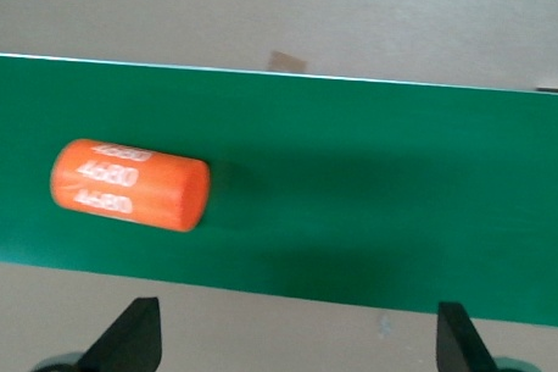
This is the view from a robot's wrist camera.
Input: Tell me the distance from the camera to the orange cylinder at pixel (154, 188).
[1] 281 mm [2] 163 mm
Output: 1
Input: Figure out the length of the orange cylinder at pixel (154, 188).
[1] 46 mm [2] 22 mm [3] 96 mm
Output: 3
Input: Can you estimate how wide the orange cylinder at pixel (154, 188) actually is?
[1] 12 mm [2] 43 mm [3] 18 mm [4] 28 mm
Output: 2
